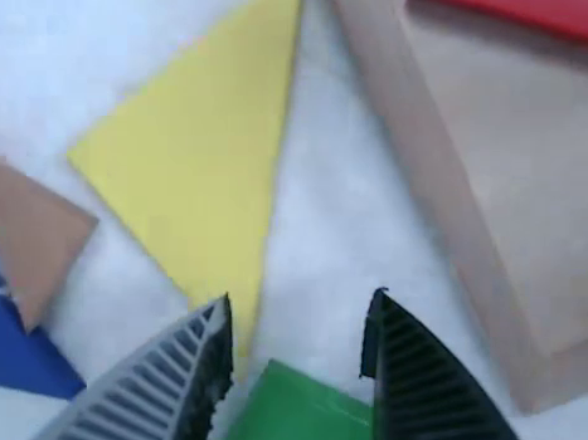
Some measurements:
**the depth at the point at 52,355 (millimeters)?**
145 mm

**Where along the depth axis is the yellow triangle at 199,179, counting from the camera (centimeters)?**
13.7 cm

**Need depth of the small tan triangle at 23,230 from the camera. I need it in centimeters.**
13.4 cm

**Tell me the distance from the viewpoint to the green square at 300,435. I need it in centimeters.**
15.2 cm

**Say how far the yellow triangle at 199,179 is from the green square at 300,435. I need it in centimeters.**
7.3 cm

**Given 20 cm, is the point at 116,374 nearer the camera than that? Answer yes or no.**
Yes

